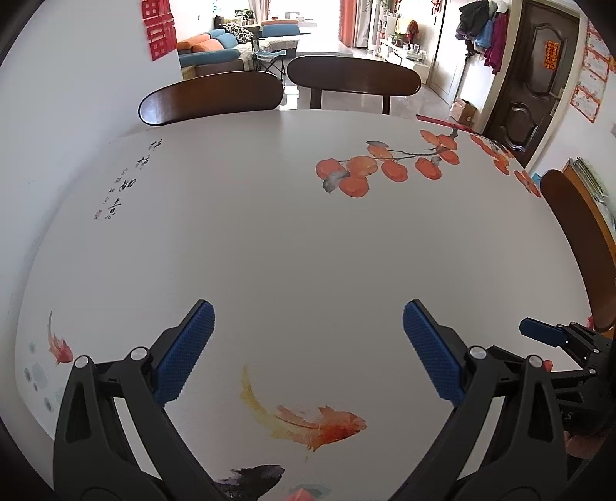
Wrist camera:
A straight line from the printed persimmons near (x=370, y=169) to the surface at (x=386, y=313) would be 25.9 centimeters long.
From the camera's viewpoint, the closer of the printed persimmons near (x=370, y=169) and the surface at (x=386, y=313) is the surface at (x=386, y=313).
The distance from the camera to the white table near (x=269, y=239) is 30.9 centimeters.
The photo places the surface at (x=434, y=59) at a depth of 234.2 centimeters.
